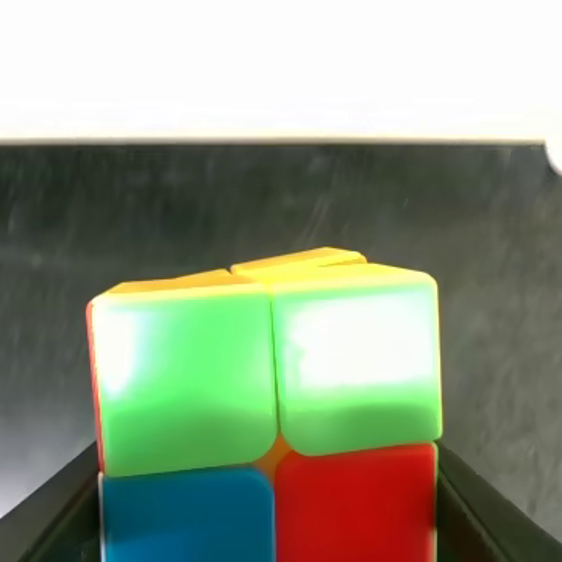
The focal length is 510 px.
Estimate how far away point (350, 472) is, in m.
0.08
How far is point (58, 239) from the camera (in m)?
0.24
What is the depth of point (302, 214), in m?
0.27
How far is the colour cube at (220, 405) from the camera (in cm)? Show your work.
Physical size ≈ 5.3 cm
Endpoints: (96, 405), (441, 405)
Size in pixels = 441 - 96 = 345 px
Distance = focal length * physical size / size in pixels = 510 * 5.3 / 345 = 7.8 cm
